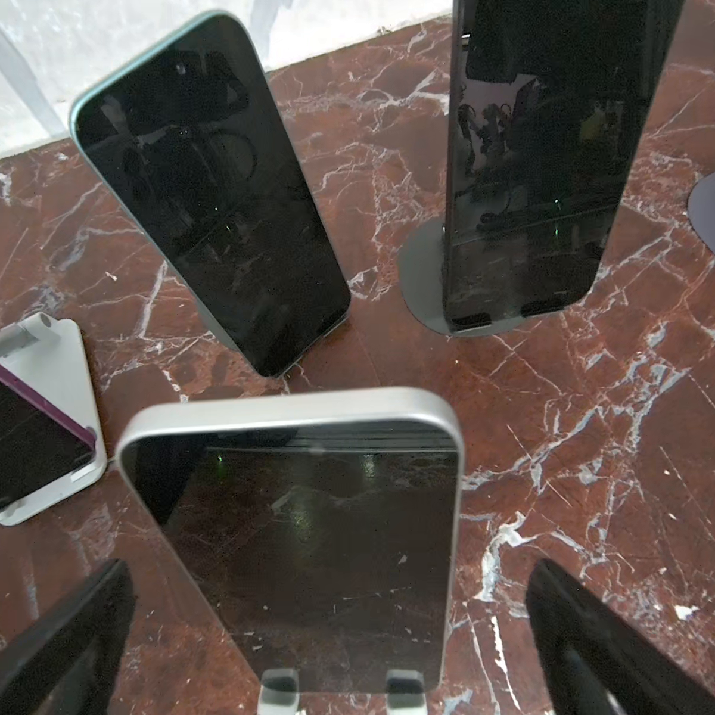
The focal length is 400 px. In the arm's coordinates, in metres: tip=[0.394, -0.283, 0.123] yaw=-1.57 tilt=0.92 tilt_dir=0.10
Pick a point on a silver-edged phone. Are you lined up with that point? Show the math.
Silver-edged phone: pixel (298, 544)
Spot straight below the gripper: (332, 586)
Error right in the image ≈ -0.007 m
Error up in the image ≈ 0.009 m
Image right, in the arm's axes = (cos(yaw), sin(yaw)) = (cos(-1.57), sin(-1.57)) = (0.001, -1.000)
Image up, in the arm's axes = (-sin(yaw), cos(yaw)) = (1.000, 0.001)
Move = error right × image right + error up × image up = -0.007 × (0.001, -1.000) + 0.009 × (1.000, 0.001) = (0.009, 0.007) m
New position = tip + move = (0.394, -0.283) + (0.009, 0.007) = (0.403, -0.276) m
Length of the move = √(0.009² + 0.007²) = 0.011 m
Lined up (within 0.02 m)? 0.011 < 0.02, so yes
